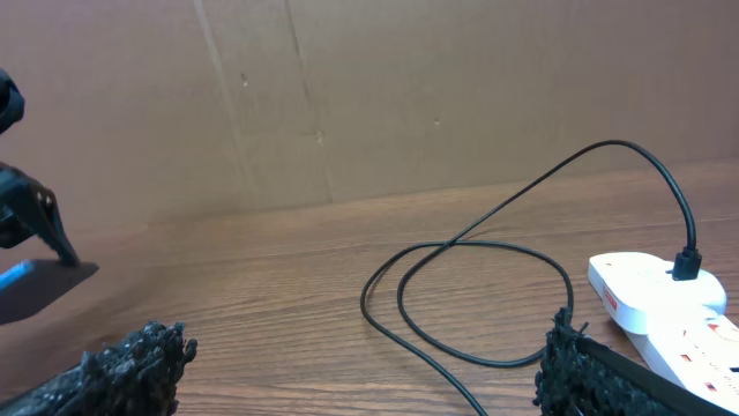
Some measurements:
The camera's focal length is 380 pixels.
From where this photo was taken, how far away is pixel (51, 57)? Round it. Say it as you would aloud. Sixty-two centimetres
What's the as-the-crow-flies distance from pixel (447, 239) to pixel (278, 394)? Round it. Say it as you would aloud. Twenty-eight centimetres
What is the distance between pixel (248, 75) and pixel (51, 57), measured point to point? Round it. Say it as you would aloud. Thirty-four centimetres
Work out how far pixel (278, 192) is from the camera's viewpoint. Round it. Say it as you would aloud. Sixty-seven centimetres
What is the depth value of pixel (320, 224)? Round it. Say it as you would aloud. Sixty centimetres
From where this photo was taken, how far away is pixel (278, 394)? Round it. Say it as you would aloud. Thirty-two centimetres
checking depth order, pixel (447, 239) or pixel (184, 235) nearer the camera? Pixel (447, 239)
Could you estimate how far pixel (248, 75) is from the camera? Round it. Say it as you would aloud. Sixty centimetres
